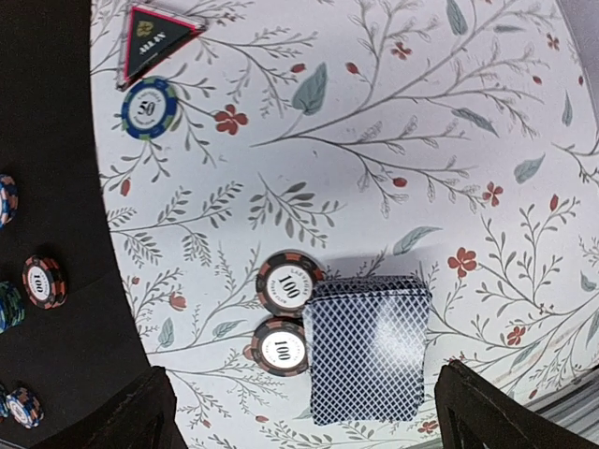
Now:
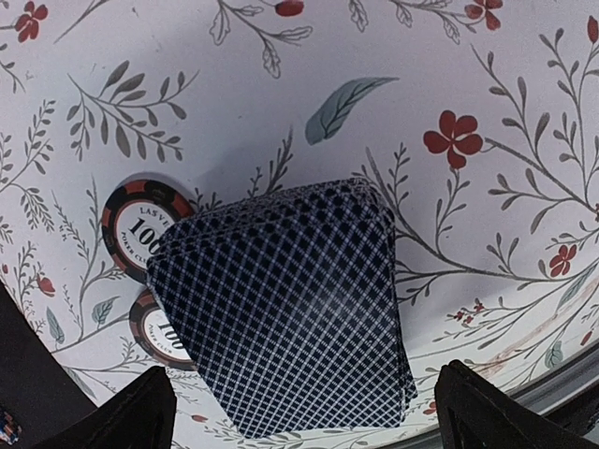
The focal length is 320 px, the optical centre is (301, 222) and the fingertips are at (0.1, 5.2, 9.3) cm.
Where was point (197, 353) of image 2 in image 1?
[314, 361]
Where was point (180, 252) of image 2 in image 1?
[331, 298]
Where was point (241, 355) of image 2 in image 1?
[335, 366]
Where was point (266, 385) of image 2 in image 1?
[343, 384]
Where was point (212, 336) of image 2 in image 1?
[326, 352]
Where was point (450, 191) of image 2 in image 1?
[456, 288]
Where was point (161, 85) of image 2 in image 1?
[323, 204]
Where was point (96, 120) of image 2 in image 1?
[274, 209]
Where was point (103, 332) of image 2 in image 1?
[216, 343]
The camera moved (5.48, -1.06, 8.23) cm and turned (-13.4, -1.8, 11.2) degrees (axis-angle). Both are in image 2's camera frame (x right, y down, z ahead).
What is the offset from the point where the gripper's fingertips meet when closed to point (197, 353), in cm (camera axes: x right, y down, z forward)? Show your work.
Same point in image 1: (314, 361)
Lens distortion: too large to triangulate
Estimated depth ~ 8.7 cm
Right of the camera ~ -3.1 cm
Down from the camera ~ 3.9 cm
From the fingertips = (right, down, depth) - fingertips = (-3.1, 3.9, 8.7) - (0.1, 5.2, 9.3) = (-3.2, -1.3, -0.6) cm
Would closing now pinch that exact spot? maybe
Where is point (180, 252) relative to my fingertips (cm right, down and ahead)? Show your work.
Same point in image 1: (331, 298)
Lens distortion: small
Without the rotation = (331, 298) rotated by (13.4, 1.8, -11.2) degrees = (347, 214)
Shift in x = 347 - 180 = 167 px
Pixels from centre = 347 - 301 = 46 px
Depth = (focal length * move right - pixels from centre * move ahead) / shift = (320 * 5.48 - 46 * 8.23) / 167 = (1753.6 - 378.58) / 167 = 1375.02 / 167 = 8.2 cm
Right of the camera ~ -3.3 cm
Down from the camera ~ 0.8 cm
From the fingertips = (right, down, depth) - fingertips = (-3.3, 0.8, 8.2) - (0.1, 5.2, 9.3) = (-3.4, -4.4, -1.1) cm
Would closing now pinch that exact spot? no
